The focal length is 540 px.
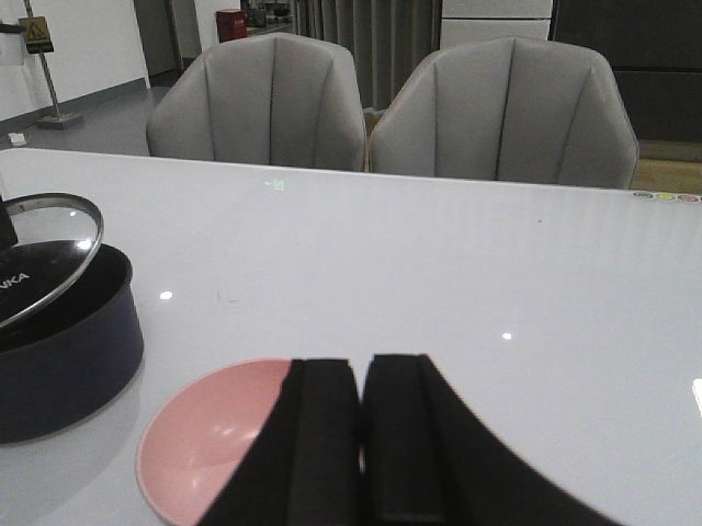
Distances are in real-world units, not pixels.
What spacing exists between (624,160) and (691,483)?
69.6 cm

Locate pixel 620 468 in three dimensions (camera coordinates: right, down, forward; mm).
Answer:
(186, 149, 371)

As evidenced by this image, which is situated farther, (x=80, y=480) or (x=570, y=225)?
(x=570, y=225)

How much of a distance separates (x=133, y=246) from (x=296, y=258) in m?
0.214

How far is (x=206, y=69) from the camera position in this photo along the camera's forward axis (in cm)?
119.7

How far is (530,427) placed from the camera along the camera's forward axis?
1.330 ft

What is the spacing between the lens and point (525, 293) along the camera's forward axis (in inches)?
22.33

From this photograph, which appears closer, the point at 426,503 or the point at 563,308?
the point at 426,503

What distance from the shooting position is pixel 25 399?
1.261 ft

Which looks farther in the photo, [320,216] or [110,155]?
[110,155]

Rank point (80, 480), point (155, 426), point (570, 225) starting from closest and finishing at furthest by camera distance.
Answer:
point (155, 426) < point (80, 480) < point (570, 225)

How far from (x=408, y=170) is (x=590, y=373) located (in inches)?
27.50

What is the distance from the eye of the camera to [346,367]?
111 millimetres

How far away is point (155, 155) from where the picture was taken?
1.179 meters

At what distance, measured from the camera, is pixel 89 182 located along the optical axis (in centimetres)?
88.8

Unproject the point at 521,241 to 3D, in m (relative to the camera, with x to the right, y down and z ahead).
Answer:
(0.215, -0.011, 0.669)

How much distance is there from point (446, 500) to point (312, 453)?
20 millimetres

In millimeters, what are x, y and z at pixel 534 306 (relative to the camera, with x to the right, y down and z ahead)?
(188, 56, 545)

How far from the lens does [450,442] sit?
3.11 inches

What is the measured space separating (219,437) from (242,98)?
982 millimetres

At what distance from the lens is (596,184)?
0.978m

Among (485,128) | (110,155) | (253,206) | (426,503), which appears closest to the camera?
(426,503)

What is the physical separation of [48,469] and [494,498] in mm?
410
